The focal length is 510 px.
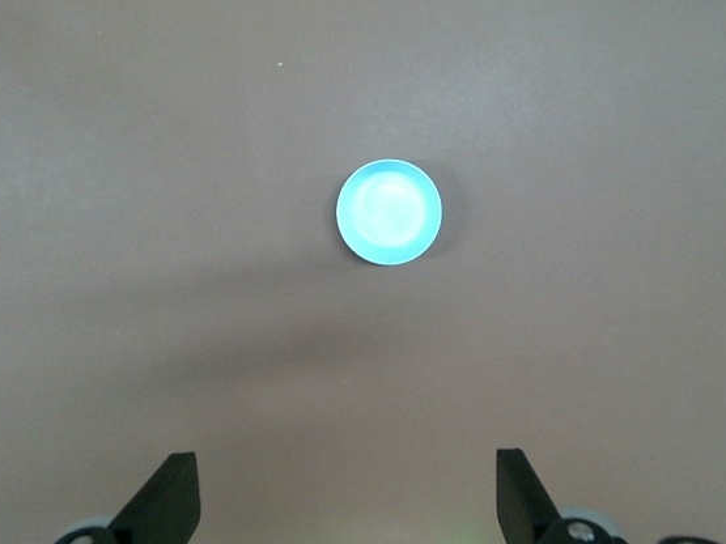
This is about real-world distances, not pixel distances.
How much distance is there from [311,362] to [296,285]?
0.341ft

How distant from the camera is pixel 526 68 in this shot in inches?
22.88

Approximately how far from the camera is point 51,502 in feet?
2.353

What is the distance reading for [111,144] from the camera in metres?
0.619

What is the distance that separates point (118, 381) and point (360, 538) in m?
0.395

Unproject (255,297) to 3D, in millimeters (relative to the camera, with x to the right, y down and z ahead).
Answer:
(-136, 32, 647)

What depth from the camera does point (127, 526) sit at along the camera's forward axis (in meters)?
0.116

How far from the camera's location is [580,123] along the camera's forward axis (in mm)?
589

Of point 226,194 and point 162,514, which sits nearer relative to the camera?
point 162,514

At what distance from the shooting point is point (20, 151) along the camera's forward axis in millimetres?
625

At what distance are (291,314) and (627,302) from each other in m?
0.427

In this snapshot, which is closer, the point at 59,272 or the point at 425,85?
the point at 425,85

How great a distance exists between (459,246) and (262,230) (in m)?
0.245

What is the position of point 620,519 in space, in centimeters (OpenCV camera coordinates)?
(35.9, 34.5, 68.4)

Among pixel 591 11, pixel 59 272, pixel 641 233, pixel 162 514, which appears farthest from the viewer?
pixel 59 272

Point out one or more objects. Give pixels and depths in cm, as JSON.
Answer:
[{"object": "blue bowl", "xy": [390, 211], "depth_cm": 60.8}]

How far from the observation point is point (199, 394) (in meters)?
0.676

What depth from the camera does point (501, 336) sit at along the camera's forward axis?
0.643 metres
